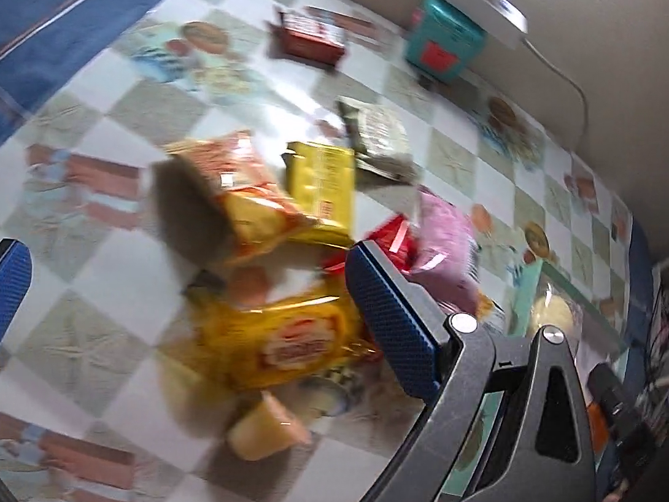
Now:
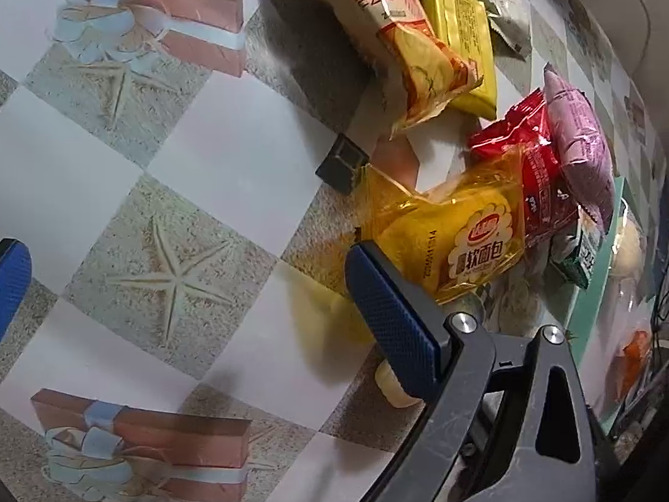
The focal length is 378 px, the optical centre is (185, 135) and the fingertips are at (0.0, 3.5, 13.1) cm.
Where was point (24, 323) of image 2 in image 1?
out of view
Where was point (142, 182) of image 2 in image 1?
[67, 293]
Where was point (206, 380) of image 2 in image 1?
[102, 419]
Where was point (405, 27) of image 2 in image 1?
[240, 193]
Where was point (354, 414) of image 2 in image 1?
[218, 464]
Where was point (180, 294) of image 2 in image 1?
[86, 362]
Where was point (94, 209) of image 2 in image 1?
[38, 306]
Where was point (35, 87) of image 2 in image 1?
[8, 230]
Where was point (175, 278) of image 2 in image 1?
[83, 351]
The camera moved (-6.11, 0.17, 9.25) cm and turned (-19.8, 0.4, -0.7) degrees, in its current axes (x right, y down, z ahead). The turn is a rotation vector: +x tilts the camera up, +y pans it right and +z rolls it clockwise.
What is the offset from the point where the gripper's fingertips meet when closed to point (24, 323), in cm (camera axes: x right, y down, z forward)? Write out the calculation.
Match in image 1: out of view, so can't triangulate
Depth ≈ 12.6 cm
Right of the camera ≈ -6.3 cm
Down from the camera ≈ 7.4 cm
From the fingertips = (right, down, depth) - fingertips = (-6.3, 7.4, 12.6) - (0.0, 3.5, 13.1) = (-6.3, 3.9, -0.5) cm
Between the fingers? no
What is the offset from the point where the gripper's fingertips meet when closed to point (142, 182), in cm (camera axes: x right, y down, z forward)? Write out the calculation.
Match in image 1: (67, 293)
Lens distortion: too large to triangulate
Depth ≈ 14.6 cm
Right of the camera = (x - centre x) * depth / focal length = (142 - 185) * 14.6 / 378 = -1.7 cm
Down from the camera = (y - centre y) * depth / focal length = (182 - 135) * 14.6 / 378 = 1.8 cm
From the fingertips = (right, down, depth) - fingertips = (-1.7, 1.8, 14.6) - (0.0, 3.5, 13.1) = (-1.7, -1.7, 1.5) cm
Between the fingers? no
